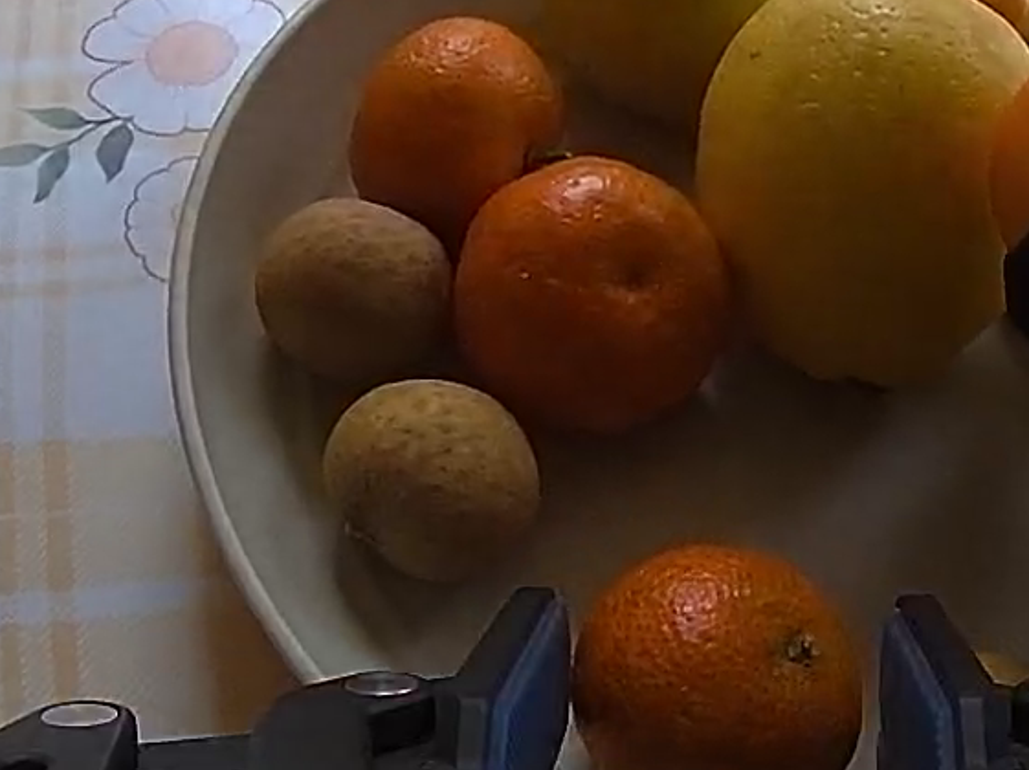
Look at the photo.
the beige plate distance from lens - 21.2 centimeters
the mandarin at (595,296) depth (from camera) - 18.5 centimeters
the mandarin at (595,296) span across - 3.9 centimeters
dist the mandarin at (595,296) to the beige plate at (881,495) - 5.9 centimeters
